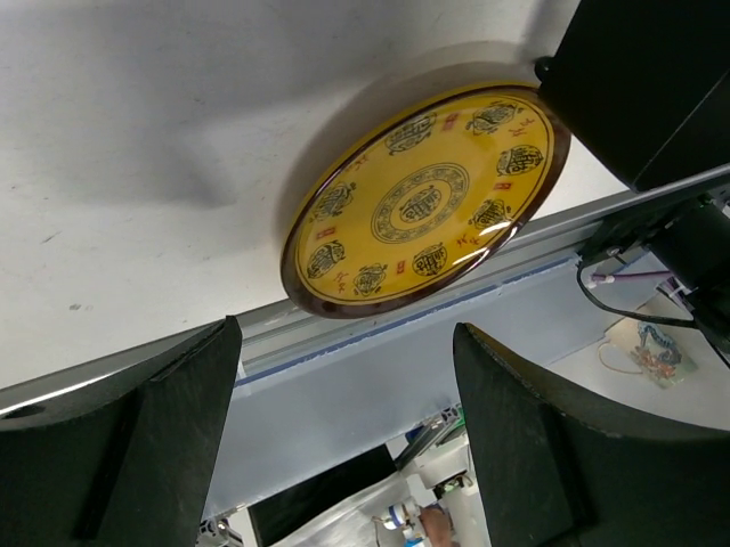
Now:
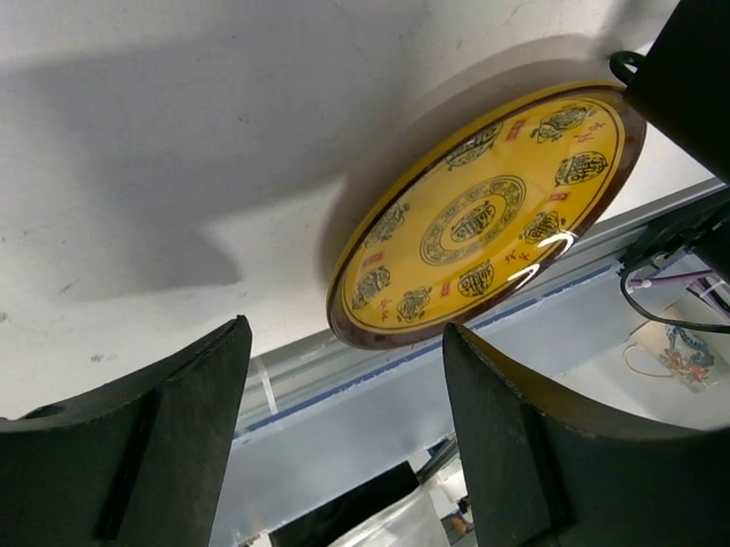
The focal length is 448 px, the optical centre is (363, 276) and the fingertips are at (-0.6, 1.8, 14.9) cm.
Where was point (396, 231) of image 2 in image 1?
[345, 208]
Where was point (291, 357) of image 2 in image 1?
[256, 322]
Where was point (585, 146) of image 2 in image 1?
[521, 140]
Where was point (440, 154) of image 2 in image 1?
[376, 138]
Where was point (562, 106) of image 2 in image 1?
[490, 102]
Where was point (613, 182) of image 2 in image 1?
[549, 175]
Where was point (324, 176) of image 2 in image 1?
[276, 152]
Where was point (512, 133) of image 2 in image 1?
[448, 125]
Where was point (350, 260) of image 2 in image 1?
[299, 229]
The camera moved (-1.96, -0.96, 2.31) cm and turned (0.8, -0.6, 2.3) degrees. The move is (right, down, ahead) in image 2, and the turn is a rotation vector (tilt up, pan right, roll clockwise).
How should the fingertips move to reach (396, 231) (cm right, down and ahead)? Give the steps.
Same point in image 1: (345, 208)
Lens distortion: small
Without the rotation = (345, 208) rotated by (-0.8, 0.6, -2.3) degrees = (347, 215)
Shift in x = 347 - 396 = -49 px
Pixels from centre = 347 - 363 = -16 px
Depth = (focal length * move right - pixels from centre * move ahead) / shift = (448 * (-1.96) - (-16) * 2.31) / (-49) = (-878.08 - (-36.96)) / (-49) = -841.12 / (-49) = 17.2 cm
Right of the camera = (x - centre x) * depth / focal length = (396 - 363) * 17.2 / 448 = 1.3 cm
Down from the camera = (y - centre y) * depth / focal length = (231 - 276) * 17.2 / 448 = -1.7 cm
From the fingertips = (right, down, depth) - fingertips = (1.3, -1.7, 17.2) - (-0.6, 1.8, 14.9) = (1.9, -3.5, 2.3) cm
Between the fingers? no
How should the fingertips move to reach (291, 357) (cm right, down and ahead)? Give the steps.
Same point in image 1: (256, 322)
Lens distortion: small
Without the rotation = (256, 322) rotated by (-0.8, 0.6, -2.3) degrees = (263, 332)
Shift in x = 263 - 291 = -28 px
Pixels from centre = 263 - 363 = -100 px
Depth = (focal length * move right - pixels from centre * move ahead) / shift = (448 * (-1.96) - (-100) * 2.31) / (-28) = (-878.08 - (-231)) / (-28) = -647.08 / (-28) = 23.1 cm
Right of the camera = (x - centre x) * depth / focal length = (291 - 363) * 23.1 / 448 = -3.7 cm
Down from the camera = (y - centre y) * depth / focal length = (357 - 276) * 23.1 / 448 = 4.2 cm
From the fingertips = (right, down, depth) - fingertips = (-3.7, 4.2, 23.1) - (-0.6, 1.8, 14.9) = (-3.1, 2.4, 8.2) cm
Between the fingers? no
